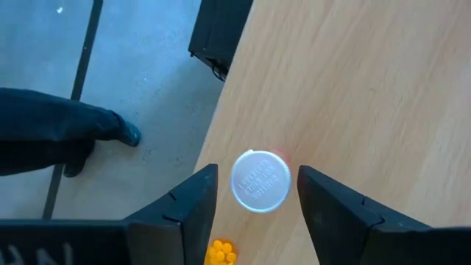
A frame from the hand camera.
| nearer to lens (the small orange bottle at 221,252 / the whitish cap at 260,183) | whitish cap |
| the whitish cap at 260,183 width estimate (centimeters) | 2.5 |
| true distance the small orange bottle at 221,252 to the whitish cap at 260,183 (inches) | 3.7 |
